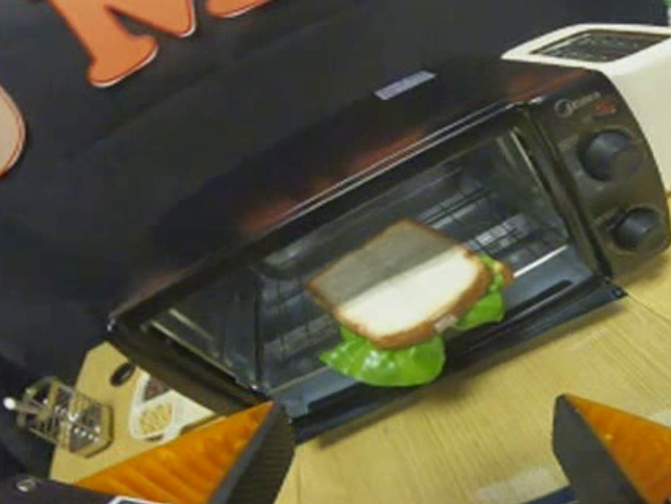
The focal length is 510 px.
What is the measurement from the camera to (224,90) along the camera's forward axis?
0.747 m

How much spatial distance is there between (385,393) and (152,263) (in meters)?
0.193

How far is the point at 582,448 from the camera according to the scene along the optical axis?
0.119m

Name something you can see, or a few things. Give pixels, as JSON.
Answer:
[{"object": "lettuce sandwich", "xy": [412, 301]}]

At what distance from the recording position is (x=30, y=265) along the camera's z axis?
2.875 ft

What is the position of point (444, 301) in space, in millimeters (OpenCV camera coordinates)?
(64, 34, 298)

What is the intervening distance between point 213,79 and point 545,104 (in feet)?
2.008

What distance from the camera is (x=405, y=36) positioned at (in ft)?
2.374

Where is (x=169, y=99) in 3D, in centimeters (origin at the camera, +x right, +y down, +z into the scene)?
(-26.8, -26.8, 74.6)

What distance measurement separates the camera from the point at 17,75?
686 millimetres

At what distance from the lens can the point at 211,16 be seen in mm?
681

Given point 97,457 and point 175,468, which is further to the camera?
point 97,457

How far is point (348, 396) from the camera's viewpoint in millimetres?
360

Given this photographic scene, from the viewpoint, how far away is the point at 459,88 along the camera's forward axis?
341 millimetres

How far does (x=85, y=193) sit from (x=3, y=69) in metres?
0.296

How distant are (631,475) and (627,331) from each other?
0.258 metres

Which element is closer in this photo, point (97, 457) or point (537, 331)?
point (537, 331)

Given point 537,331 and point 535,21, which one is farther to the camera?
point 535,21
